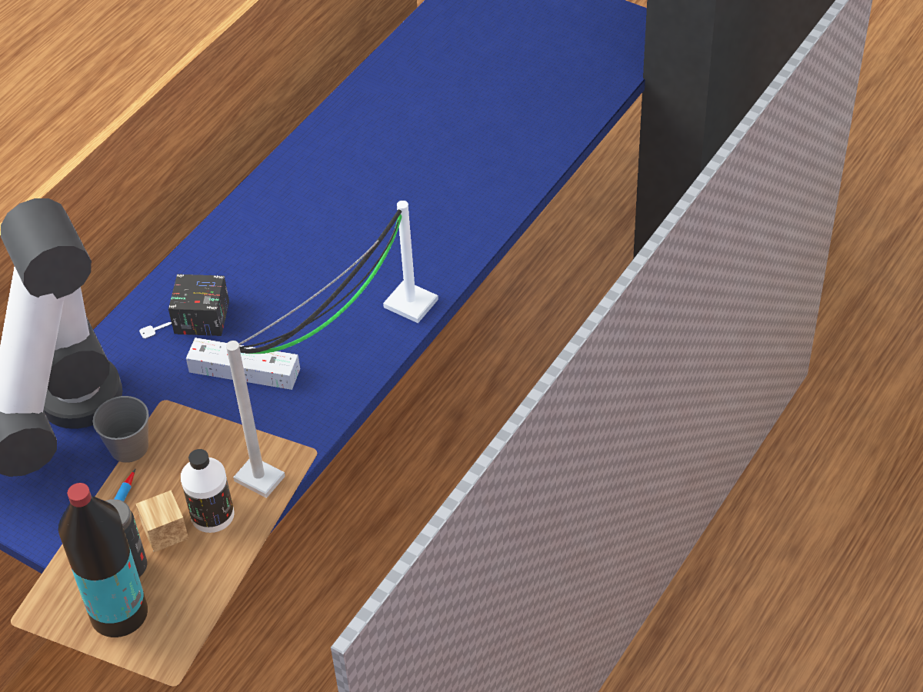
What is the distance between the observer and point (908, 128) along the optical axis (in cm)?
463.8

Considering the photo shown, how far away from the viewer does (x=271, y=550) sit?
12.610ft

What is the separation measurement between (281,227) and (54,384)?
572mm

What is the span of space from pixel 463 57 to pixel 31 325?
1172 mm

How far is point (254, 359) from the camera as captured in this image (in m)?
2.977

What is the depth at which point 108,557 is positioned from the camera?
252.9cm

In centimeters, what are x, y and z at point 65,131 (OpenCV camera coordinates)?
(-105.6, -57.4, 475.0)

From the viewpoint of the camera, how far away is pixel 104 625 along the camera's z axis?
2.652 metres

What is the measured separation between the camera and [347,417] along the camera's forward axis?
2.937m

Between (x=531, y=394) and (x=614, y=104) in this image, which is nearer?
(x=531, y=394)

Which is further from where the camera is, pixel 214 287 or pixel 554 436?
pixel 214 287

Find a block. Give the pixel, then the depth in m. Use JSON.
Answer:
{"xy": [162, 520], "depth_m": 2.742}

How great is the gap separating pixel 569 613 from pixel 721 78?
107.0 cm

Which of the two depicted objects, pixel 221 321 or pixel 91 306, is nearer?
pixel 221 321

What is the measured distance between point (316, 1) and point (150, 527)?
1341mm

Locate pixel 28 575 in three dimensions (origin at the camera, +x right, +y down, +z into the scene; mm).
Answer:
(-866, 458, 3553)

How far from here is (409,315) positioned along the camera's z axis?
3.063 metres

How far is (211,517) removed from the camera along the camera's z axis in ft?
9.075
